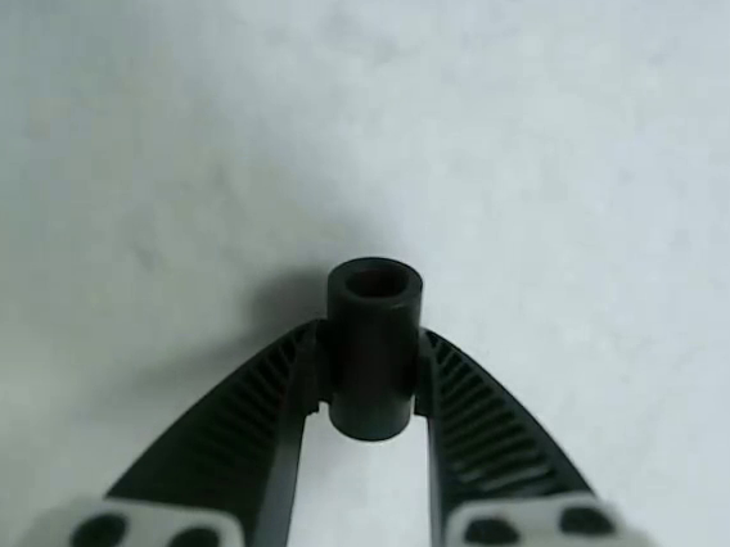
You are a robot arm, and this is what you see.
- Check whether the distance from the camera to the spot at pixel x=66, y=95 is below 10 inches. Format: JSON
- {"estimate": true}
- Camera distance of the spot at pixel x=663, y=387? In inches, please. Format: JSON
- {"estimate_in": 5.7}
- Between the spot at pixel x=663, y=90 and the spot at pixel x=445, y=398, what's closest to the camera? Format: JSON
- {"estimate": "spot at pixel x=445, y=398"}
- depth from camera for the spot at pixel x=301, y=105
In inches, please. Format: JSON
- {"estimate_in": 5.0}
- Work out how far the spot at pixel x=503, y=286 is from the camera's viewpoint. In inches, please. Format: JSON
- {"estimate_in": 5.4}
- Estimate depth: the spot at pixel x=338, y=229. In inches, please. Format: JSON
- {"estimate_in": 5.1}
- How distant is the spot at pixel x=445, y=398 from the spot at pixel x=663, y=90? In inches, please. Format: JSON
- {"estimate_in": 3.8}
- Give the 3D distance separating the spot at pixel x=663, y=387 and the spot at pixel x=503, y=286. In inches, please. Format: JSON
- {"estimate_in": 2.0}
